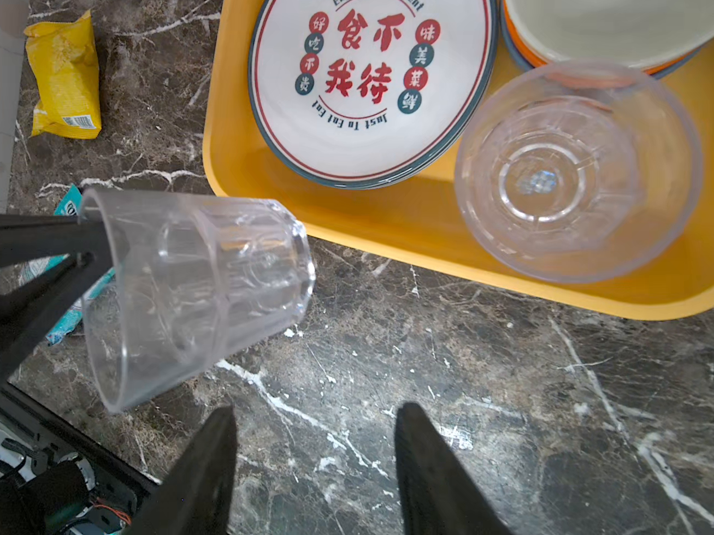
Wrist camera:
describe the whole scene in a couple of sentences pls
A yellow-orange bin on a dark marbled surface holds a printed plate, a clear cup and a pale bowl. Black fingers on the left hold another clear cup, and a second pair of dark fingers shows at the bottom edge. A yellow packet and a teal packet lie on the left side.
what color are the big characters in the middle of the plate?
red
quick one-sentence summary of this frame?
A black gripper at the left holds a clear plastic cup over a dark marbled surface, next to a yellow-orange bin of dishes.
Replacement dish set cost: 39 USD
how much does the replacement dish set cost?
39 USD
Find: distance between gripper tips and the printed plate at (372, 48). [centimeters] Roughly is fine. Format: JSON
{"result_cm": 27}
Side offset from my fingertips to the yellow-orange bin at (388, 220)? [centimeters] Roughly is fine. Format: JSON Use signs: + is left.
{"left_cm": -6}
